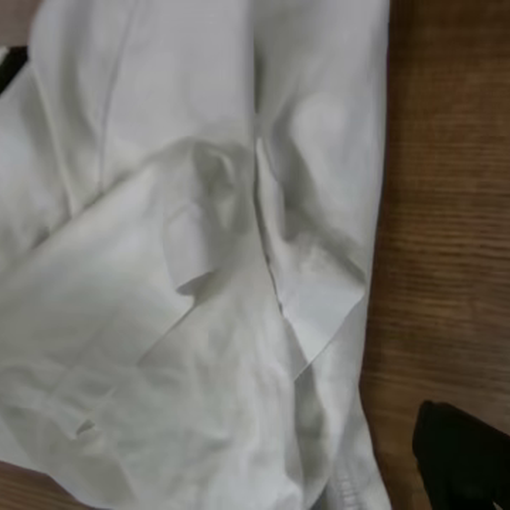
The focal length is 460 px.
To grab the white fabric at (71, 250), do I steer left or right? -> Left.
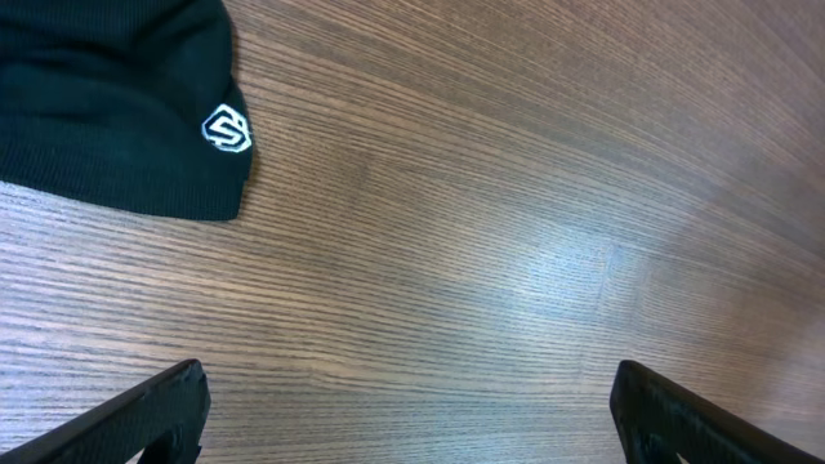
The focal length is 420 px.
To grab the black garment at (126, 139), do I steer left or right? -> Left.
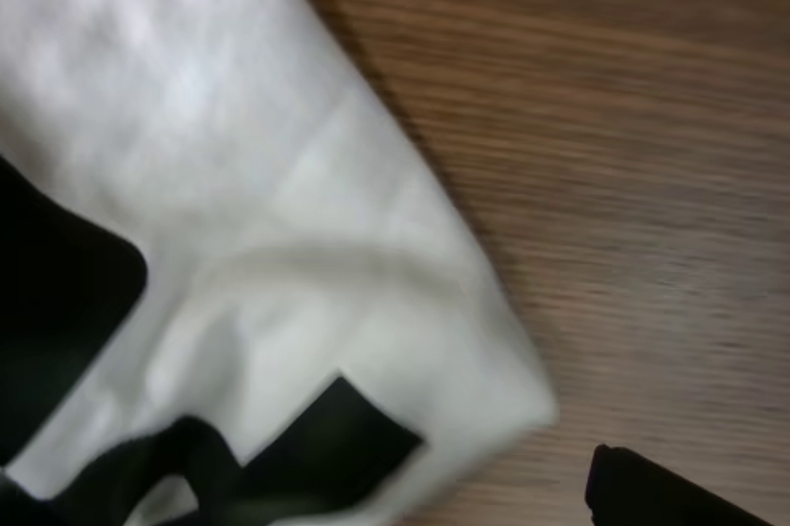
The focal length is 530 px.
To grab the white fabric at (175, 102), do I steer left or right? -> Left.
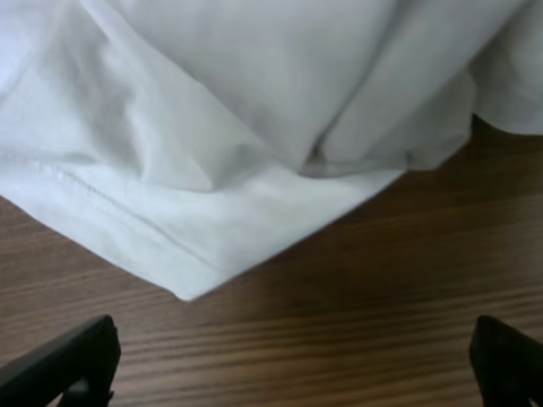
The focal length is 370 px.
To grab the white fabric at (147, 117), do I steer left or right? -> Left.
